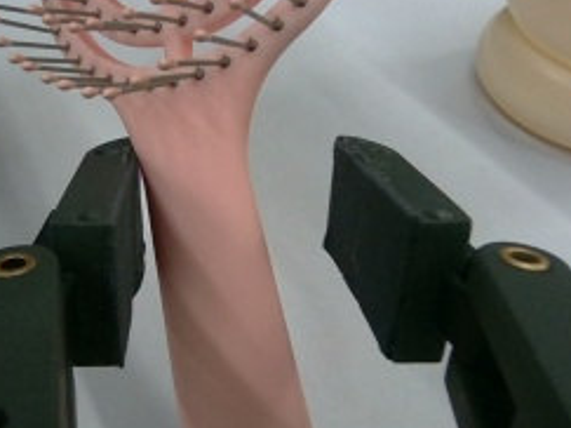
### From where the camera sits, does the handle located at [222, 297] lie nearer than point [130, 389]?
yes

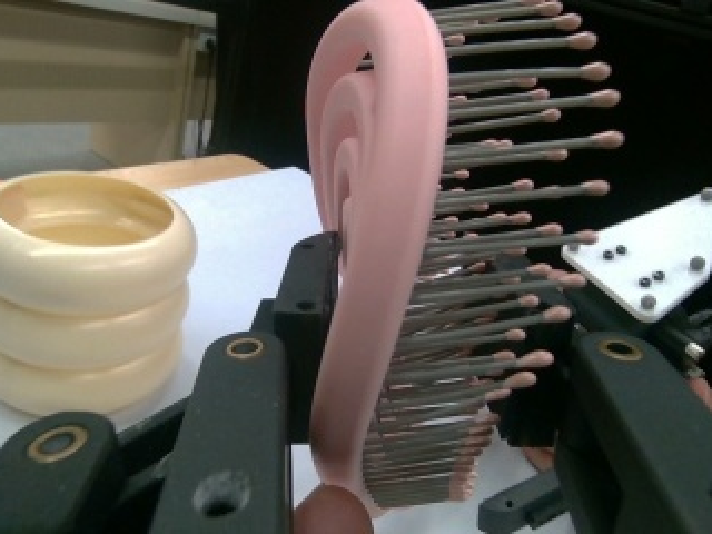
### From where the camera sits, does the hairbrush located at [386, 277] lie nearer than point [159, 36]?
yes

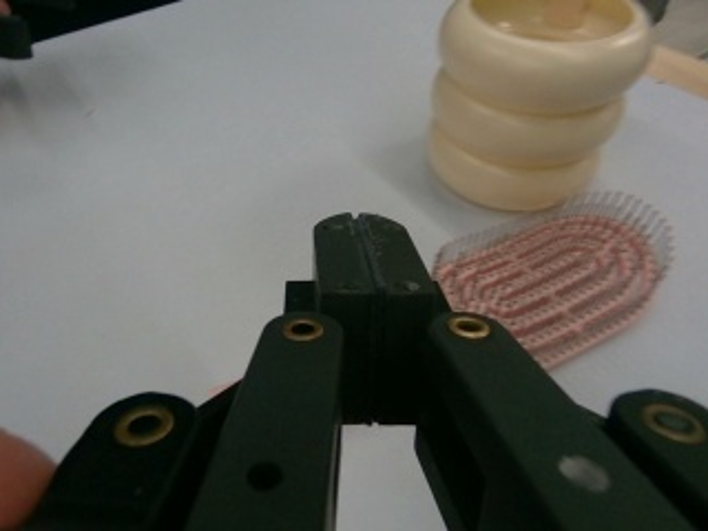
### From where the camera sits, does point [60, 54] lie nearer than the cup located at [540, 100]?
no

